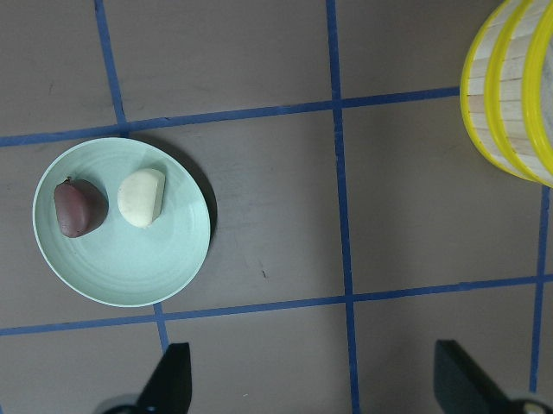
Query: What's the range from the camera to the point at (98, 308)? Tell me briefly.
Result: Around 19.7 inches.
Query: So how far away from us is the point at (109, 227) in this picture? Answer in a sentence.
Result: It's 18.5 inches away.
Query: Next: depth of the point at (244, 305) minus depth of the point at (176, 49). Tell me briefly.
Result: Just about 2.9 inches.
